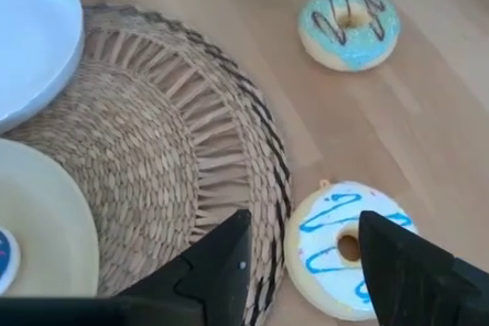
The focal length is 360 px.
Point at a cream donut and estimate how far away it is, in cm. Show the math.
Pixel: (324, 265)
Endpoints: (314, 305), (370, 188)
Size in pixels = √((370 - 314)² + (305 - 188)²) = 130 px
Real size ≈ 8.0 cm
Depth = focal length · real size / size in pixels = 360 · 8.0 / 130 = 22.2 cm
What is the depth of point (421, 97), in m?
0.29
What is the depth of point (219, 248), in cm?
7.8
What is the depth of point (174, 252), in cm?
23.5
